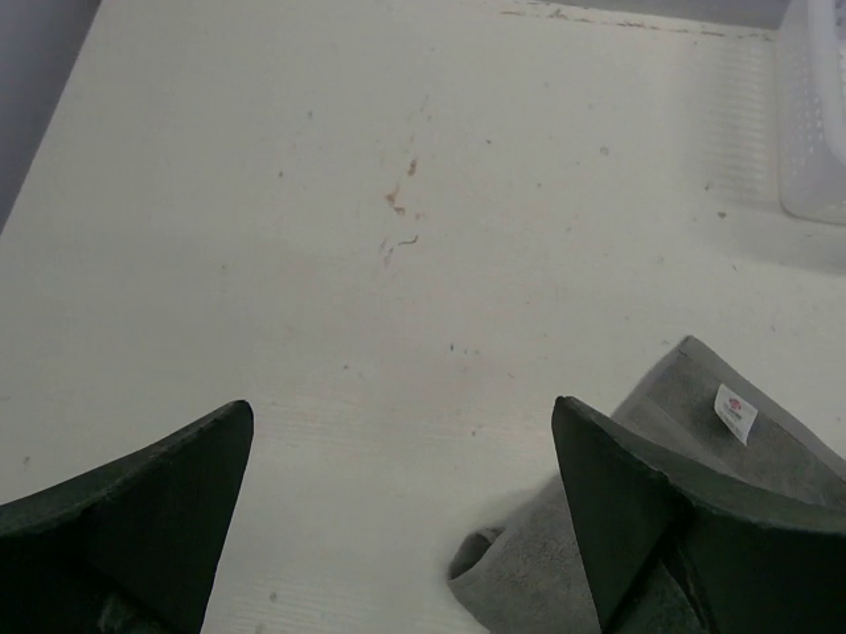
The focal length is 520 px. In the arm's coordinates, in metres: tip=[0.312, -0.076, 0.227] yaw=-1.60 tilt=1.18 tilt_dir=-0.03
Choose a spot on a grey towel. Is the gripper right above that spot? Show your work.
Grey towel: at (518, 577)
Where the gripper would land: (414, 461)
Gap right in the image ≈ 0.068 m
Gap up in the image ≈ -0.073 m
Image right, in the arm's axes = (cos(yaw), sin(yaw)) = (cos(-1.60), sin(-1.60)) = (-0.029, -1.000)
Image up, in the arm's axes = (-sin(yaw), cos(yaw)) = (1.000, -0.029)
Move = gap right * image right + gap up * image up = 0.068 * (-0.029, -1.000) + (-0.073) * (1.000, -0.029) = (-0.075, -0.066) m
New position = tip + move = (0.312, -0.076) + (-0.075, -0.066) = (0.237, -0.142) m
Length of the move = sqrt((-0.075)^2 + (-0.066)^2) = 0.100 m
Lined up (within 0.02 m)? 0.100 >= 0.02, so no
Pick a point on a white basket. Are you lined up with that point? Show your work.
White basket: at (812, 36)
Where the gripper would land: (414, 461)
Gap right in the image ≈ 0.271 m
Gap up in the image ≈ 0.274 m
Image right, in the arm's axes = (cos(yaw), sin(yaw)) = (cos(-1.60), sin(-1.60)) = (-0.029, -1.000)
Image up, in the arm's axes = (-sin(yaw), cos(yaw)) = (1.000, -0.029)
Move = gap right * image right + gap up * image up = 0.271 * (-0.029, -1.000) + 0.274 * (1.000, -0.029) = (0.266, -0.279) m
New position = tip + move = (0.312, -0.076) + (0.266, -0.279) = (0.578, -0.355) m
Length of the move = sqrt(0.266^2 + (-0.279)^2) = 0.385 m
Lined up (within 0.02 m)? 0.385 >= 0.02, so no
